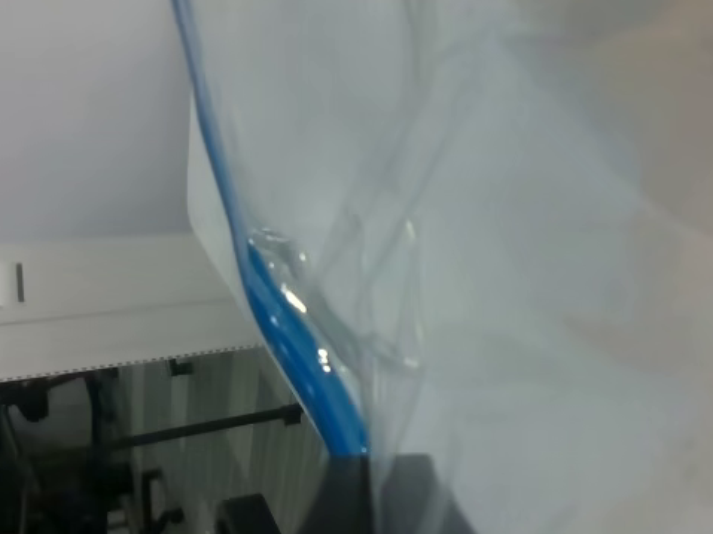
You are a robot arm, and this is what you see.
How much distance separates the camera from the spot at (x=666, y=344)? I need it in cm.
26.4 cm
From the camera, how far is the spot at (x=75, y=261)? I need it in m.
1.248 m
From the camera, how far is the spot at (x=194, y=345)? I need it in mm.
1399 mm
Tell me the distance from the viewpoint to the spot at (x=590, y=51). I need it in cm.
28.9 cm
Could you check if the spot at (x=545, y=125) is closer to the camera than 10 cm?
no
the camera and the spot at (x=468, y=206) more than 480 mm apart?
no
